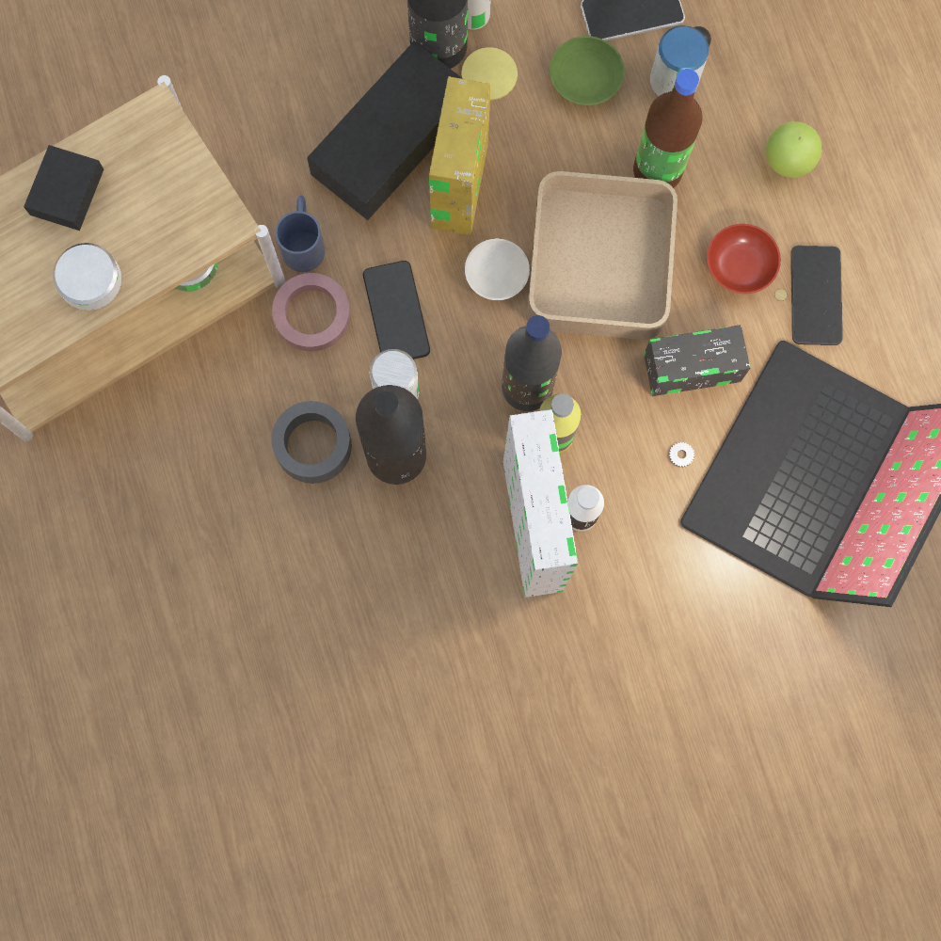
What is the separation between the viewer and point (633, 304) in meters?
2.253

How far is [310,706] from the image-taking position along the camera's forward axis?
2134 millimetres

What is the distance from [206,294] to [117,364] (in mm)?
166

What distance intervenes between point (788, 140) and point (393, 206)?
59.2 cm

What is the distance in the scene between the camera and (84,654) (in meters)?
2.146

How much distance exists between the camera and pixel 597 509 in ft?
6.838

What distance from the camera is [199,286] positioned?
2.223 meters

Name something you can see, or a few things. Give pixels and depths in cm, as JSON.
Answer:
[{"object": "phone", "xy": [396, 309], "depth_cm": 224.3}, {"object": "bowl", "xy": [497, 269], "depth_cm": 226.1}]

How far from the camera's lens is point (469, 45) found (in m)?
2.337

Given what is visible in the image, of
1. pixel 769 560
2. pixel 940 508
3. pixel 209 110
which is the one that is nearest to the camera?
pixel 940 508

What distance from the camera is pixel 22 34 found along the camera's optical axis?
91.93 inches

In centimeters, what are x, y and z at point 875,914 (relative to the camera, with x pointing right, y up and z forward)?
(55.7, -61.0, 208.4)

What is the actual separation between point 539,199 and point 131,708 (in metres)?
0.937

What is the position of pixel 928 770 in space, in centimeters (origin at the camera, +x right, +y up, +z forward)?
(64.1, -42.0, 212.4)

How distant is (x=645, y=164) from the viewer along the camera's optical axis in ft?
7.278

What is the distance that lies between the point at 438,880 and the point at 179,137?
1.079 meters

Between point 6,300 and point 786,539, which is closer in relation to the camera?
point 6,300

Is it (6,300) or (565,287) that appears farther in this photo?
(565,287)
